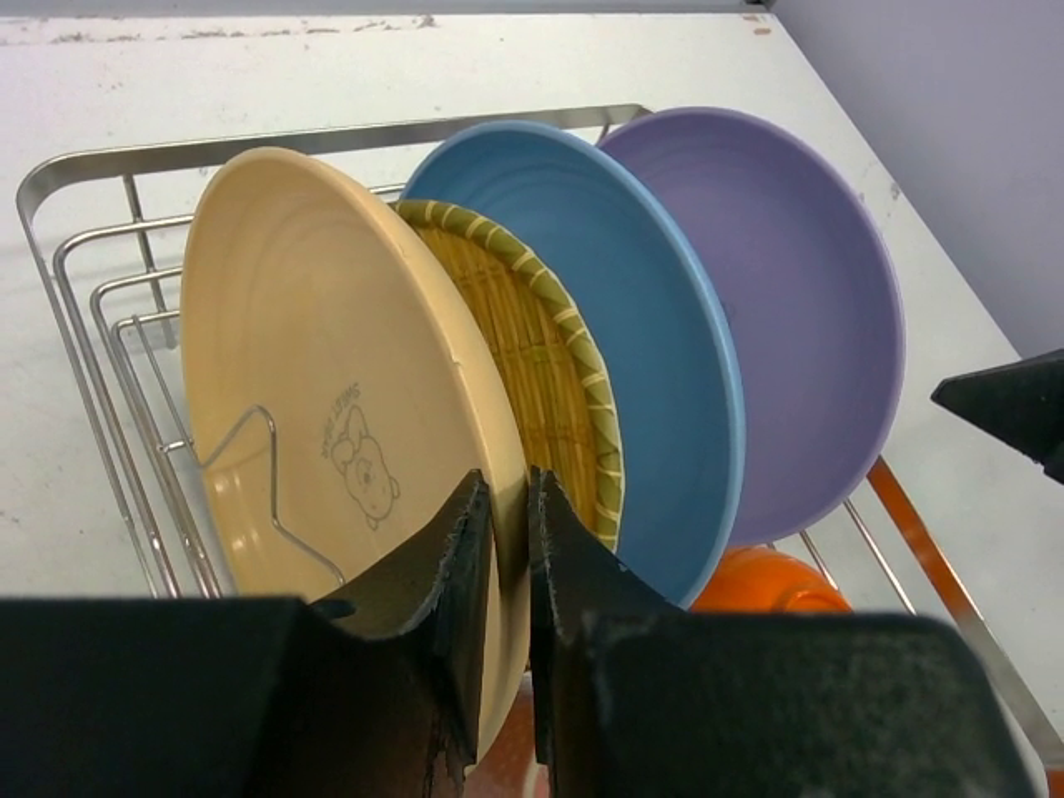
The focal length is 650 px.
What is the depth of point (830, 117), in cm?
67.2
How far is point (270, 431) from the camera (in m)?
0.243
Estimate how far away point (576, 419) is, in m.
0.201
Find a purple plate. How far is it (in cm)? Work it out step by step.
Pixel: (785, 240)
Edge pixels: (715, 110), (841, 501)
Span in the image = √((841 − 715)² + (501 − 110)²) = 411 px
True span ≈ 16.4 cm
Depth = focal length × true span ÷ span in the image = 650 × 16.4 ÷ 411 = 25.9 cm
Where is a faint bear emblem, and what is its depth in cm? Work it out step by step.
Pixel: (356, 449)
Edge pixels: (341, 426), (388, 514)
Span in the image = √((388 − 341)² + (514 − 426)²) = 100 px
True span ≈ 3.4 cm
Depth = focal length × true span ÷ span in the image = 650 × 3.4 ÷ 100 = 22.1 cm
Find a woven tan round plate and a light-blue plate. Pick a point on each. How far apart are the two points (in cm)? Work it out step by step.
Woven tan round plate: pixel (544, 353), depth ≈ 20.6 cm
Light-blue plate: pixel (634, 275), depth ≈ 21.3 cm
Difference across the image ≈ 3.9 cm
Depth difference = 21.3 − 20.6 = 0.7 cm
Distance = √(difference across the image² + depth difference²) = √(3.9² + 0.7²) = 4.0 cm
